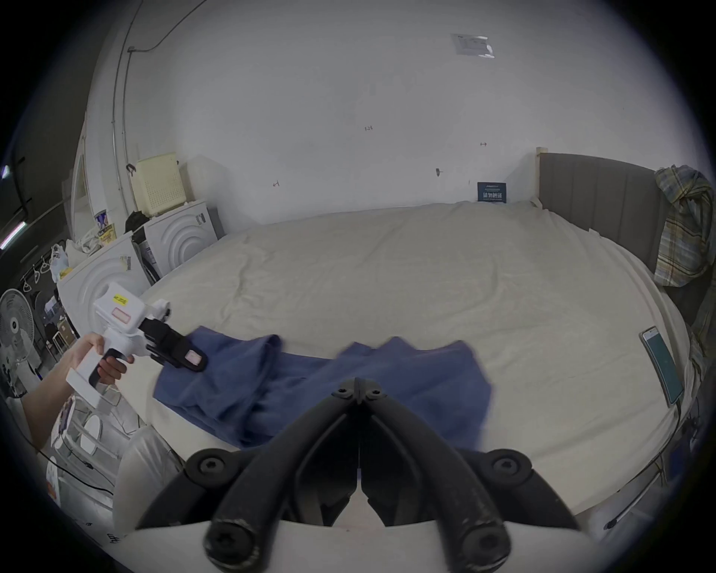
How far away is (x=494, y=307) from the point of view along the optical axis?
30.2 cm

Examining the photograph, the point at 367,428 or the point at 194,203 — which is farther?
the point at 194,203

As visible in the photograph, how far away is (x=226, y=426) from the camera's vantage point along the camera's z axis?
17.0cm

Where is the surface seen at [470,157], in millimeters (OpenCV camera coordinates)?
(596, -684, 883)

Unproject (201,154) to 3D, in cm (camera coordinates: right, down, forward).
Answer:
(-123.2, -104.0, 114.7)

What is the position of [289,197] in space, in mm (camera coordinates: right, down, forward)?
(-434, -570, 1232)

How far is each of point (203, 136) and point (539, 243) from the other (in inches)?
81.82

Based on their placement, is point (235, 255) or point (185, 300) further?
point (235, 255)

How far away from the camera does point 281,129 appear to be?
0.997 m

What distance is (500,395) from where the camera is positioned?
7.22 inches

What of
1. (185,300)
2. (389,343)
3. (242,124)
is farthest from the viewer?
(242,124)

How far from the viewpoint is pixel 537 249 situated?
1.382ft

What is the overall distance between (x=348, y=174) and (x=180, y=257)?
1.187m

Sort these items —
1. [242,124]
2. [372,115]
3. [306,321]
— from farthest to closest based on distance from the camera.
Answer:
[242,124]
[372,115]
[306,321]

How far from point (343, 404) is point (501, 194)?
1.300 metres

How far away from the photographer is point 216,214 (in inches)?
55.77

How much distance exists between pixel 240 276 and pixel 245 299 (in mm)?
154

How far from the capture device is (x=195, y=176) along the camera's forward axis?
126.0 cm

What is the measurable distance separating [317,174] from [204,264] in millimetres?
794

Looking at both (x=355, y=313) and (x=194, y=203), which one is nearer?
(x=355, y=313)

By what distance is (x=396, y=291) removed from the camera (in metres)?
0.391

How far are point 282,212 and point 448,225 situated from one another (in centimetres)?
107.0

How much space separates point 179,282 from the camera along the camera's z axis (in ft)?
2.215
